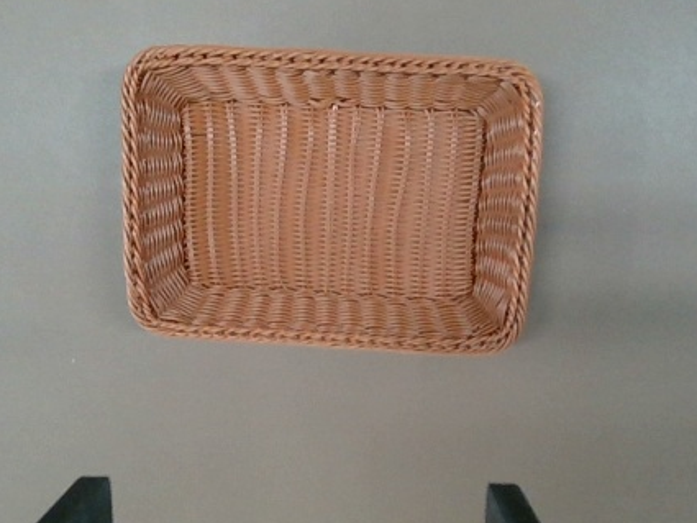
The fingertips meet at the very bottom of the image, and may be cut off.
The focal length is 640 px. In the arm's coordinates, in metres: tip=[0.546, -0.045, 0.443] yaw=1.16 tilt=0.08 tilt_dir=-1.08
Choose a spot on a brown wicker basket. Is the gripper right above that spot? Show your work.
Brown wicker basket: pixel (322, 197)
Spot straight below the gripper: (351, 274)
Offset right in the image: about -0.025 m
Offset up in the image: about 0.073 m
Image right, in the arm's axes = (cos(yaw), sin(yaw)) = (cos(1.16), sin(1.16)) = (0.399, 0.917)
Image up, in the arm's axes = (-sin(yaw), cos(yaw)) = (-0.917, 0.399)
Move = offset right * image right + offset up * image up = -0.025 * (0.399, 0.917) + 0.073 * (-0.917, 0.399) = (-0.077, 0.006) m
Target = tip + move = (0.546, -0.045) + (-0.077, 0.006) = (0.469, -0.039) m
Distance to move = sqrt((-0.077)^2 + 0.006^2) = 0.077 m
Lined up (within 0.02 m)? 0.077 >= 0.02, so no
